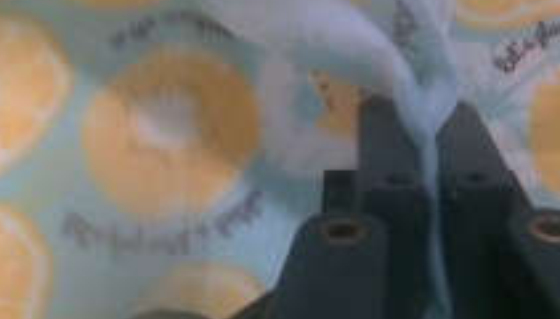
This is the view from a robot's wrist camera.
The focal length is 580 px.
Q1. What's the camera's distance to the surface at x=481, y=227? (Unit: centimetres) No need to be exact. Digits only.
A1. 7

Q2. Compared to the surface at x=468, y=227, how much farther from the lens is the surface at x=96, y=288? (Unit: centimetres) No need to be exact. Digits only.
A2. 6

Q3. How far back from the lens is the surface at x=152, y=9? (Unit: centimetres) No need to be exact. Digits only.
A3. 15

Q4. I want the one farther from the camera, the surface at x=107, y=277 or the surface at x=359, y=43.
A4. surface at x=107, y=277

Q5. Estimate, in the real 3D scene, the distance from the surface at x=229, y=75 to the surface at x=359, y=43. (Unit: centimetres) No need to be exact. Digits only.
A5. 6

Q6. Could you estimate how far the surface at x=229, y=75 is from the camera? (Unit: centimetres) No need to be exact. Digits only.
A6. 15

